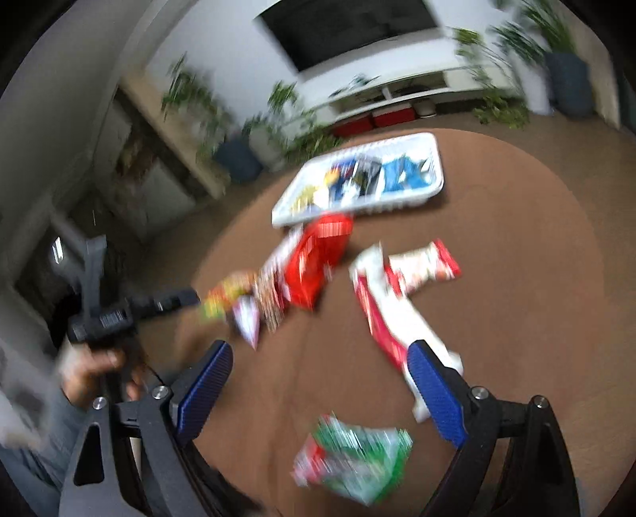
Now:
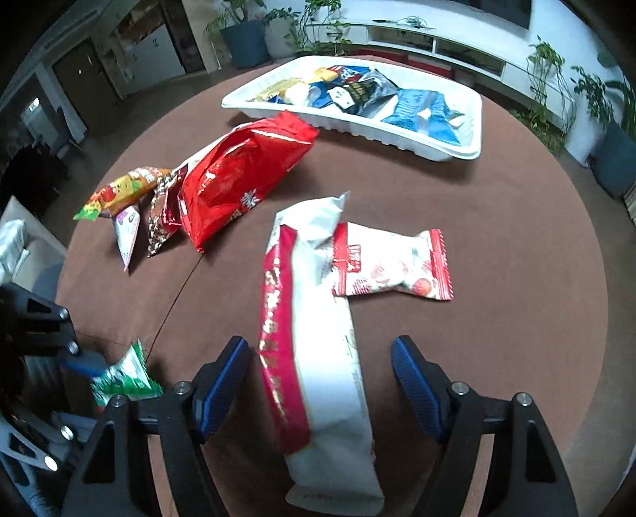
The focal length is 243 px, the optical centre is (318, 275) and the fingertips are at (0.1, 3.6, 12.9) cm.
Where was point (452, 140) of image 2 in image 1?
[425, 186]
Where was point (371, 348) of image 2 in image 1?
[431, 316]
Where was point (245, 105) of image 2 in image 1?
[291, 219]
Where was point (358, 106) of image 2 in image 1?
[364, 189]
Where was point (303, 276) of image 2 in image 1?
[378, 296]
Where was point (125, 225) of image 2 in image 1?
[244, 319]
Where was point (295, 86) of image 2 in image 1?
[316, 193]
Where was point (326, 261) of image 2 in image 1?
[386, 283]
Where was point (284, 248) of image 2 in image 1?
[362, 283]
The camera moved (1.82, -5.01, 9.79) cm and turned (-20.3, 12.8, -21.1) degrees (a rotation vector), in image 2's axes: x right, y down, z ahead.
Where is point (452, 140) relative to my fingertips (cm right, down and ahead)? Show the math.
Match in image 1: (425, 186)
Lens distortion: too large to triangulate
Depth ≈ 15.4 cm
Right of the camera ≈ 10.9 cm
Down from the camera ≈ -11.0 cm
From the fingertips = (right, down, depth) - fingertips = (10.9, -11.0, 15.4) - (0.1, 3.6, 12.9) = (10.8, -14.6, 2.5) cm
Between the fingers? no
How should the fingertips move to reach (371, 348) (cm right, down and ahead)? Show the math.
Match in image 1: (431, 316)
Lens distortion: small
Without the rotation = (431, 316) rotated by (20.3, -12.8, 21.1) degrees = (365, 256)
Parallax in y = 256 - 348 = -92 px
Pixels from centre = 256 - 275 = -19 px
Depth = (focal length · move down - pixels from centre · move ahead) / parallax = (243 · (-5.01) - (-19) · 9.79) / (-92) = (-1217.43 - (-186.01)) / (-92) = -1031.42 / (-92) = 11.2 cm
Right of the camera = (x - centre x) · depth / focal length = (371 - 318) · 11.2 / 243 = 2.4 cm
Down from the camera = (y - centre y) · depth / focal length = (348 - 275) · 11.2 / 243 = 3.4 cm
From the fingertips = (right, down, depth) - fingertips = (2.4, 3.4, 11.2) - (0.1, 3.6, 12.9) = (2.3, -0.2, -1.7) cm
Between the fingers? maybe
